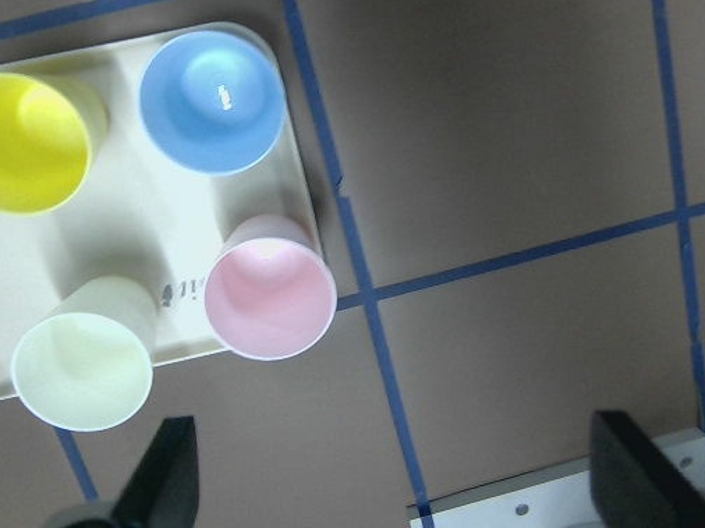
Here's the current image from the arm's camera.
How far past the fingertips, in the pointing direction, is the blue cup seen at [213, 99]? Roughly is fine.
23 centimetres
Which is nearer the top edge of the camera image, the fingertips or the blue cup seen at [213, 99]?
the blue cup seen at [213, 99]
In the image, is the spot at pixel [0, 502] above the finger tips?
no
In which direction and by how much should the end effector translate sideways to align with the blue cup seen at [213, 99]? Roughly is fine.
left 9 centimetres
